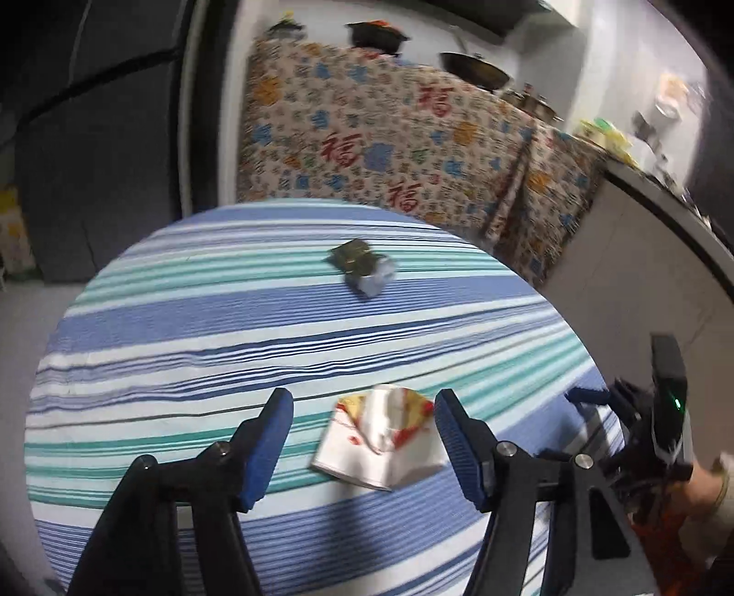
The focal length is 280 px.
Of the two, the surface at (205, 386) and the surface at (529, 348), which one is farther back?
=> the surface at (529, 348)
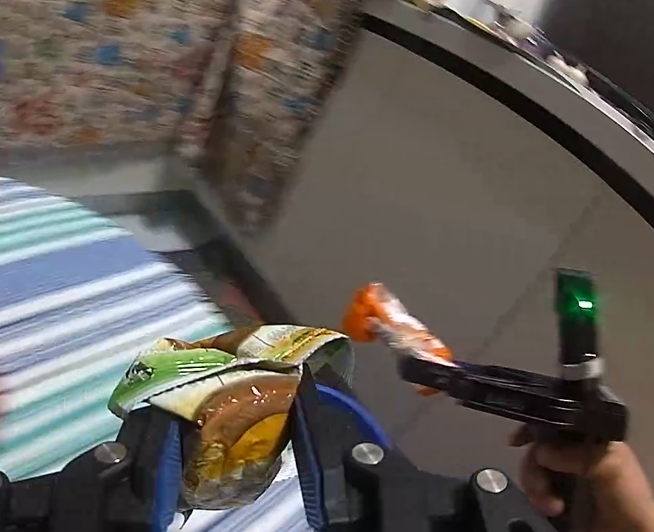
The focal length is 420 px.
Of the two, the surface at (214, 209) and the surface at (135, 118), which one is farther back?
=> the surface at (214, 209)
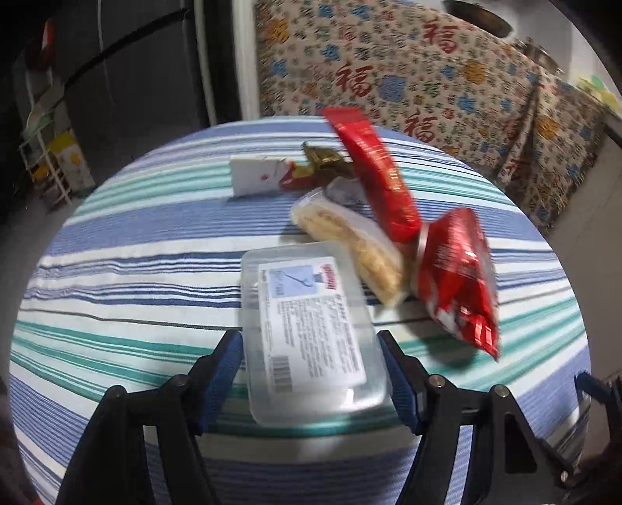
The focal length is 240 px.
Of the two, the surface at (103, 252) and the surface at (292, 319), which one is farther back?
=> the surface at (103, 252)
